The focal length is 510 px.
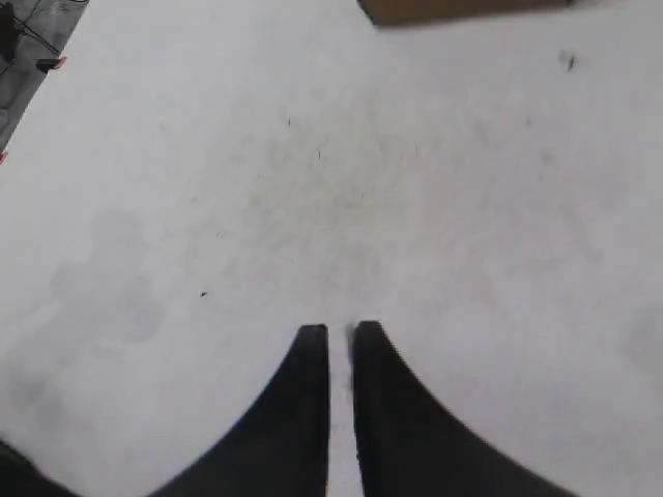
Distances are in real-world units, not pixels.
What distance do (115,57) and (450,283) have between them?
0.49 meters

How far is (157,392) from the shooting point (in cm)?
31.6

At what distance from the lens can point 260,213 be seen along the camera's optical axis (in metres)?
0.37

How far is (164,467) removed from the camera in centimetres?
28.8

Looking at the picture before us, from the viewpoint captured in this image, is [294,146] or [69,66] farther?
[69,66]

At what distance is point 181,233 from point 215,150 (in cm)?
8.3

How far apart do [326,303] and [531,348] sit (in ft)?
0.38

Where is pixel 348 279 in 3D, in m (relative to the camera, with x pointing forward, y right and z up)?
(0.312, 0.008, -0.032)

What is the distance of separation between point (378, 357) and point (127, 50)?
1.927 feet

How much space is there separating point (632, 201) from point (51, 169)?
1.612 ft

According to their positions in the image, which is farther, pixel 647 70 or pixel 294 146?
pixel 294 146

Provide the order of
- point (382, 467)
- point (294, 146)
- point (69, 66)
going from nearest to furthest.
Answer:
point (382, 467) → point (294, 146) → point (69, 66)

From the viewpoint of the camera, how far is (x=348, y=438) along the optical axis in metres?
0.26

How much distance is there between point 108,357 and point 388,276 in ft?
0.65

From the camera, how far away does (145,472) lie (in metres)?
0.29

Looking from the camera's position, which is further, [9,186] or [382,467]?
[9,186]

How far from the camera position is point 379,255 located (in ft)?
1.03

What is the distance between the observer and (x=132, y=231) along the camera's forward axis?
407 millimetres

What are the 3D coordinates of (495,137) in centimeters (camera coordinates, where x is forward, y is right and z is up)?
(33.6, 10.6, 5.9)

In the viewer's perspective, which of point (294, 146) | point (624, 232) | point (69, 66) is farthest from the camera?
point (69, 66)

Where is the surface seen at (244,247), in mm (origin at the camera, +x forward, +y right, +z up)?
(356, -63, -15)

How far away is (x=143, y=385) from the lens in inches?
12.71

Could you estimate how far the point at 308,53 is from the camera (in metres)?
0.47
